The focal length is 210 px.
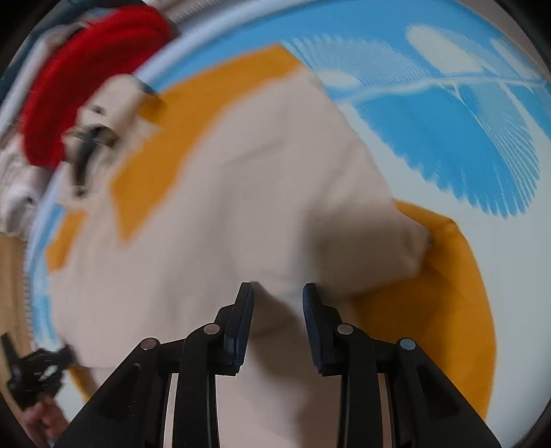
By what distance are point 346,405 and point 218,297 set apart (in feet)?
0.359

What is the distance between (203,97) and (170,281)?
0.644 feet

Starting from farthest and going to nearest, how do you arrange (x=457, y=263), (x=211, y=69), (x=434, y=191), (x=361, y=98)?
(x=211, y=69), (x=361, y=98), (x=434, y=191), (x=457, y=263)

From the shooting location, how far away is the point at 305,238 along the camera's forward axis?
0.120 m

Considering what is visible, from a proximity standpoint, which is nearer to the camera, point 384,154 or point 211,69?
point 384,154

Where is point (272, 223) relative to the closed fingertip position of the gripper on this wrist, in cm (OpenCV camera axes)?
(-0.4, -4.3, 0.0)

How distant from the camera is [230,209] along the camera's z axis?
141 mm

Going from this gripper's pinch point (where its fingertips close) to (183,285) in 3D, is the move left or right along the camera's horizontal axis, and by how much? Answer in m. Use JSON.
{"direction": "left", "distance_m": 0.071}

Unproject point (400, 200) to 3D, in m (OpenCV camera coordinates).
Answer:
(0.083, -0.022, 0.124)

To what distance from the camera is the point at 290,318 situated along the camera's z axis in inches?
4.72

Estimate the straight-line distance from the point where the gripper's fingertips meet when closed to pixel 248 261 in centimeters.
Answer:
2.7

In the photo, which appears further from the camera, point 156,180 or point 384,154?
point 156,180

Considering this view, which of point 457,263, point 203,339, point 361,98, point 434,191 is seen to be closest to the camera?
point 203,339

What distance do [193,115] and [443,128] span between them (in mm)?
242

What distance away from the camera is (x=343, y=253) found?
11.5 cm

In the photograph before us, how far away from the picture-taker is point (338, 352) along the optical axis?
0.232 ft

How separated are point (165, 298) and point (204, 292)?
0.040 meters

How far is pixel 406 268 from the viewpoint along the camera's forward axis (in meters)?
0.106

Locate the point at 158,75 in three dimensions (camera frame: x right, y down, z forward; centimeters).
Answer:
(-22.2, -29.8, 27.2)

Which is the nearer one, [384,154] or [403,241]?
[403,241]

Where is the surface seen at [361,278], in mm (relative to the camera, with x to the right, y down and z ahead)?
(48, 26, 112)

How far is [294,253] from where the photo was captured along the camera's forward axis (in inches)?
4.81

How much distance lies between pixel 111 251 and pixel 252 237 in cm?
17.3

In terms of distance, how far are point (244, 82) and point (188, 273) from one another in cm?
19.5

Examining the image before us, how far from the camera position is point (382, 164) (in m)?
0.133

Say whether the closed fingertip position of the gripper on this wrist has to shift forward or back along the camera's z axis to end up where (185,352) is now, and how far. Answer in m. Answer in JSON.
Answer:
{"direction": "back", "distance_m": 0.066}

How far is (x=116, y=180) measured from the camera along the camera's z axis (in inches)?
7.21
